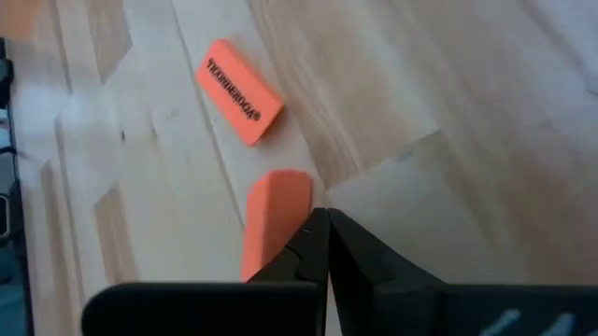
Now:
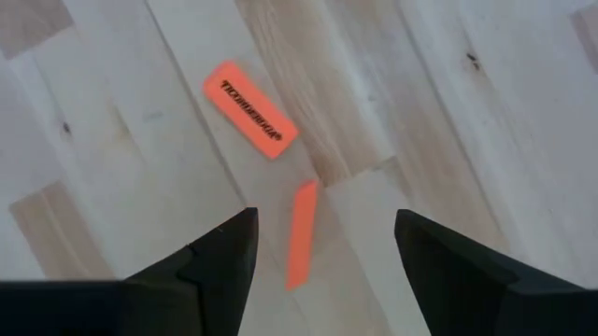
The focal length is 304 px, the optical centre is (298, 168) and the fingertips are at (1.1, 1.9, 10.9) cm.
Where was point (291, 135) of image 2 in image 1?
[272, 112]
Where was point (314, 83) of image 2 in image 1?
[311, 40]
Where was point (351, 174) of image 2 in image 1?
[365, 166]
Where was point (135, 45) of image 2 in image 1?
[163, 48]
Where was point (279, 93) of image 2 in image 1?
[273, 64]
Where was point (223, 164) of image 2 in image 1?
[219, 160]
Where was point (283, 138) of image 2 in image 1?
[262, 117]
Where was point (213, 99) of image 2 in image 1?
[203, 83]
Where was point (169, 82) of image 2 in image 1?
[182, 78]
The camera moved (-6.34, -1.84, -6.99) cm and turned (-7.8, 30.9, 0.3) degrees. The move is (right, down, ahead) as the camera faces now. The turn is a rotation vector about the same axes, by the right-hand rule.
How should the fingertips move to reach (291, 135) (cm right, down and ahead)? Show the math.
In image 1: (272, 112)
Lens distortion: small
Without the rotation = (272, 112) rotated by (7.8, -30.9, -0.3) degrees = (72, 49)
Shift in x = 72 − 291 = -219 px
Pixels from centre = 72 − 298 = -226 px
Depth = (focal length × move right − pixels from centre × move ahead) ÷ shift = (304 × (-6.34) − (-226) × (-6.99)) ÷ (-219) = (-1927.36 − 1579.74) ÷ (-219) = -3507.1 ÷ (-219) = 16.0 cm
Right of the camera = (x − centre x) × depth ÷ focal length = (291 − 298) × 16.0 ÷ 304 = -0.4 cm
Down from the camera = (y − centre y) × depth ÷ focal length = (135 − 168) × 16.0 ÷ 304 = -1.7 cm
Offset = (right, down, depth) − fingertips = (-0.4, -1.7, 16.0) − (1.1, 1.9, 10.9) = (-1.5, -3.6, 5.1) cm
Would closing now pinch that exact spot? no
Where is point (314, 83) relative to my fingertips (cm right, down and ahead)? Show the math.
In image 1: (311, 40)
Lens distortion: small
Without the rotation = (311, 40) rotated by (7.8, -30.9, -0.3) degrees = (126, -36)
Shift in x = 126 − 314 = -188 px
Pixels from centre = 126 − 298 = -172 px
Depth = (focal length × move right − pixels from centre × move ahead) ÷ shift = (304 × (-6.34) − (-172) × (-6.99)) ÷ (-188) = (-1927.36 − 1202.28) ÷ (-188) = -3129.64 ÷ (-188) = 16.6 cm
Right of the camera = (x − centre x) × depth ÷ focal length = (314 − 298) × 16.6 ÷ 304 = 0.9 cm
Down from the camera = (y − centre y) × depth ÷ focal length = (83 − 168) × 16.6 ÷ 304 = -4.6 cm
Offset = (right, down, depth) − fingertips = (0.9, -4.6, 16.6) − (1.1, 1.9, 10.9) = (-0.2, -6.5, 5.7) cm
Would closing now pinch that exact spot? no
